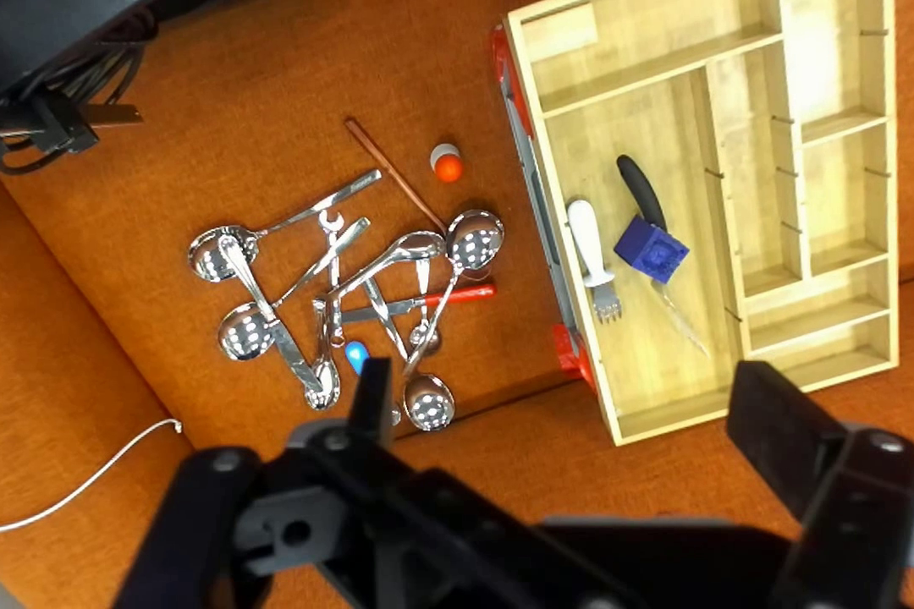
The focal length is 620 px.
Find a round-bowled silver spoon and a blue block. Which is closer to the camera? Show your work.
Round-bowled silver spoon: pixel (429, 400), depth ≈ 78.0 cm
Blue block: pixel (651, 250), depth ≈ 53.1 cm
Comparison: 53.1 < 78.0
Answer: blue block
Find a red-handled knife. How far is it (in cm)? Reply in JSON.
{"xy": [474, 293], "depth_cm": 71.6}
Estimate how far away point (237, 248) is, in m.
0.660
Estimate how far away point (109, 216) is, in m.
0.667
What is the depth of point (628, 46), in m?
0.508
